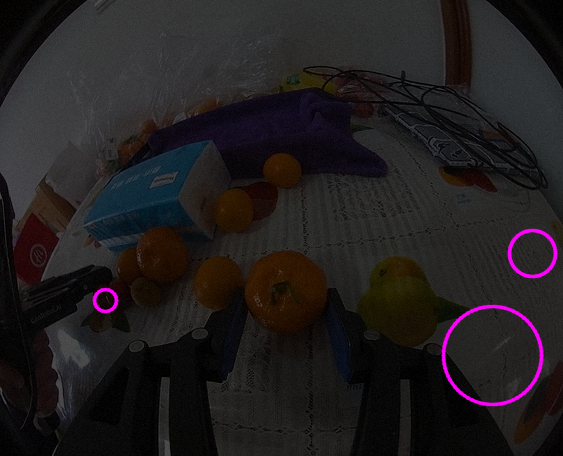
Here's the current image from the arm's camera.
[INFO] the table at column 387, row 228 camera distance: 14.9 centimetres
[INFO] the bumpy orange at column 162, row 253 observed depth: 13.5 centimetres
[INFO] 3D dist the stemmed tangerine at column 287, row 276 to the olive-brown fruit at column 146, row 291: 11.1 centimetres
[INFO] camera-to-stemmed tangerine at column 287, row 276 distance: 10.1 centimetres
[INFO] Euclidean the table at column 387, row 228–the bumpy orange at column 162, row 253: 16.4 centimetres
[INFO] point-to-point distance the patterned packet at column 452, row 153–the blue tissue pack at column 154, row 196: 27.8 centimetres
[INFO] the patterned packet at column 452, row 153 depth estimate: 16.2 centimetres
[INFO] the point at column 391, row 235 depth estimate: 14.5 centimetres
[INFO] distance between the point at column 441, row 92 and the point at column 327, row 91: 21.7 centimetres
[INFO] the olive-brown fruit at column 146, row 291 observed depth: 13.4 centimetres
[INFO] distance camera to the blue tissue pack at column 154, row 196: 13.9 centimetres
